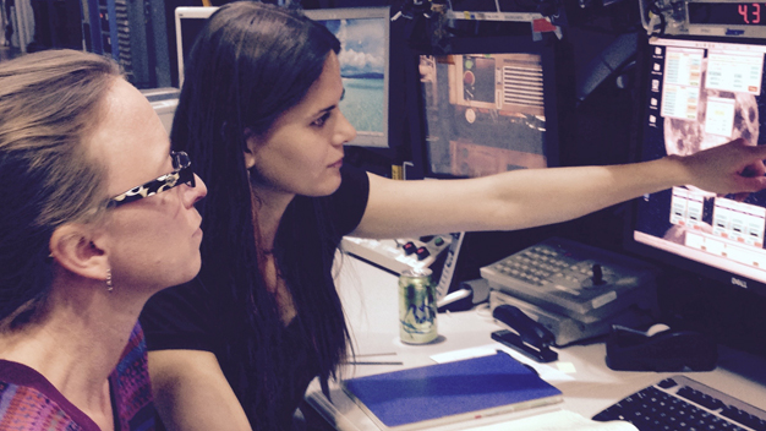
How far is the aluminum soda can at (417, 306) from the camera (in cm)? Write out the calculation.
Edge pixels: (416, 268), (419, 343)
Actual size ≈ 14.0 cm
Size in the image = √((419 − 416)² + (343 − 268)²) = 75 px
Focal length ≈ 900 px
Depth = focal length × actual size / size in the image = 900 × 14.0 / 75 = 168.0 cm
